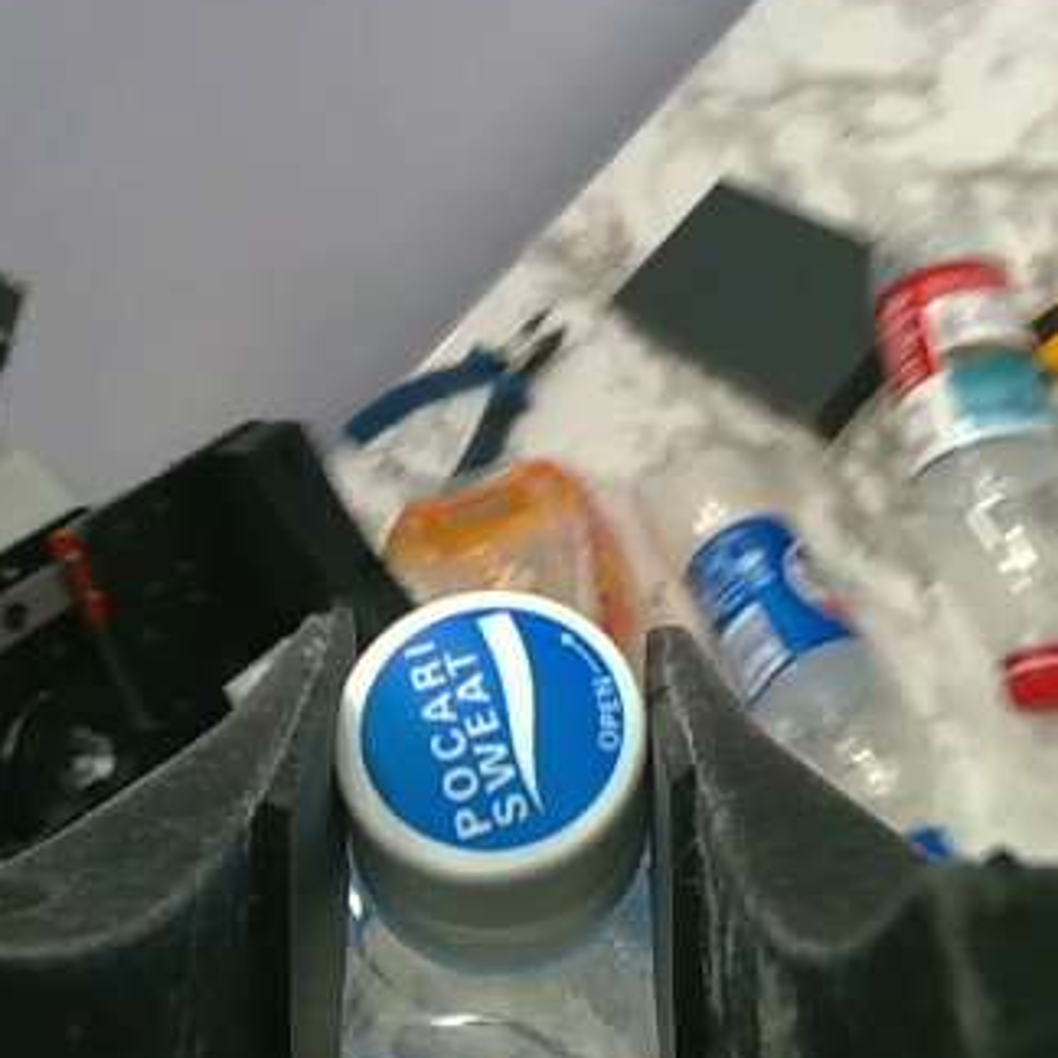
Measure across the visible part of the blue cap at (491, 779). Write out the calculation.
Physical size: about 3.4 cm
Edge pixels: (491, 592), (491, 961)
Apparent size = 961 - 592 = 369 px
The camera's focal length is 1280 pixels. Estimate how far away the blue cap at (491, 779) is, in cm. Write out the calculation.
Depth = focal length * physical size / apparent size = 1280 * 3.4 / 369 = 11.8 cm
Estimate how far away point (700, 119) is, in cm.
79.9
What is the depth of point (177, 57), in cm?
67.0
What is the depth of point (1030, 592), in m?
0.51
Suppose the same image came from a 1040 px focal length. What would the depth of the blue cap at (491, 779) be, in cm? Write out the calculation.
Depth = focal length * physical size / apparent size = 1040 * 3.4 / 369 = 9.6 cm
